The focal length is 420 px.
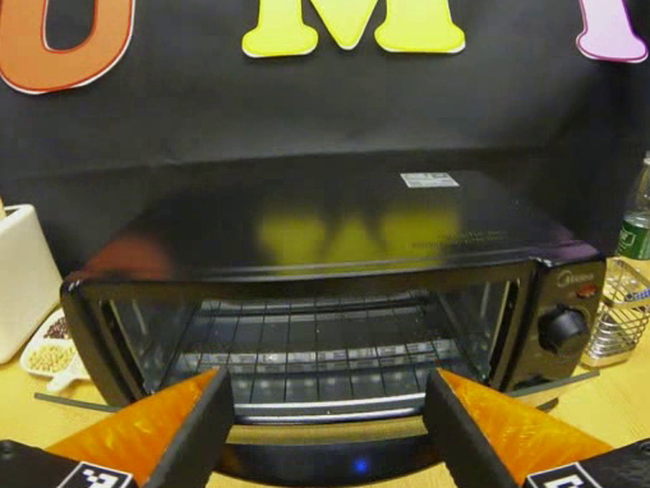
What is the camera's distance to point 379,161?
1.785 ft

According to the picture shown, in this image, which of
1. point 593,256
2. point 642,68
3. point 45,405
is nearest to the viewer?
point 593,256

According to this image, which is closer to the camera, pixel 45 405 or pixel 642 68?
pixel 45 405

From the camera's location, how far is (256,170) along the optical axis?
54.2cm

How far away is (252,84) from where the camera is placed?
503mm

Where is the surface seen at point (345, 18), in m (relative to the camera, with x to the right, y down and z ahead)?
(0.026, -0.347, 0.477)

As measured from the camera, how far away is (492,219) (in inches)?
10.14

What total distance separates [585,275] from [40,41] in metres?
0.74

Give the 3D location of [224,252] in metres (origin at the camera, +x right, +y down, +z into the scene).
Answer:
(-0.057, 0.006, 0.224)

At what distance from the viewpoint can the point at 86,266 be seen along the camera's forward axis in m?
0.21

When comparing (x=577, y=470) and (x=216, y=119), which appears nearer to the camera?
(x=577, y=470)

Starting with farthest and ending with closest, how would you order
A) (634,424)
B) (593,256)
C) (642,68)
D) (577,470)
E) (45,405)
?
(642,68), (45,405), (634,424), (593,256), (577,470)

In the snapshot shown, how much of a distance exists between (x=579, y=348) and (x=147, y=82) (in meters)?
0.59

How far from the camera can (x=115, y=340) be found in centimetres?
21.1

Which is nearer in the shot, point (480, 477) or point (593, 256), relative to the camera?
point (480, 477)

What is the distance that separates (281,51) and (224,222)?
34.8 centimetres

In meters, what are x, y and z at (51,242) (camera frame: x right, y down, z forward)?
(-0.444, 0.005, 0.556)

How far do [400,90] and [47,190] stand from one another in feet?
1.84

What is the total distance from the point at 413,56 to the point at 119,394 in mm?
548

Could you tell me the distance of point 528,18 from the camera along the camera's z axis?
47.6cm

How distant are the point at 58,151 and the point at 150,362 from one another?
462 mm

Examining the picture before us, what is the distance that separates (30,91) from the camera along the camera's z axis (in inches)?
18.45

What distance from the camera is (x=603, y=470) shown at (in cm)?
6.3
